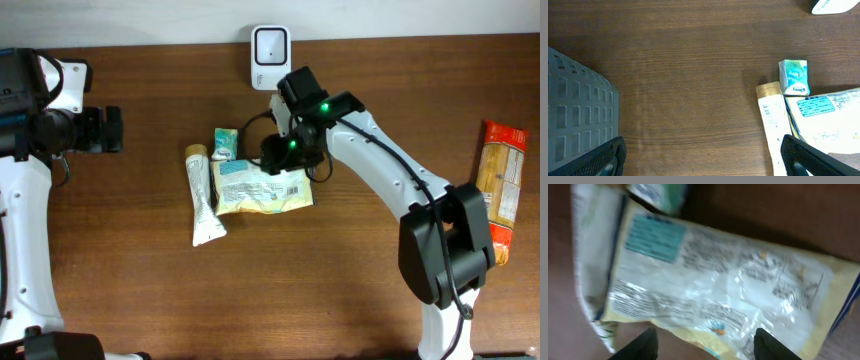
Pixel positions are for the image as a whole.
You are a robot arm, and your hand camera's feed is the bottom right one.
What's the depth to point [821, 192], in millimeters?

around 137 mm

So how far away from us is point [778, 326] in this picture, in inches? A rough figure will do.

around 5 in

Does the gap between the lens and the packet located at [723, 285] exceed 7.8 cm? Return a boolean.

true

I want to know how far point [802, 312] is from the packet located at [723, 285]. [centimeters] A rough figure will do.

around 6 cm

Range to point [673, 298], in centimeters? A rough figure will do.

around 15 cm

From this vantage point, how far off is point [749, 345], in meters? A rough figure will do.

around 0.15 m

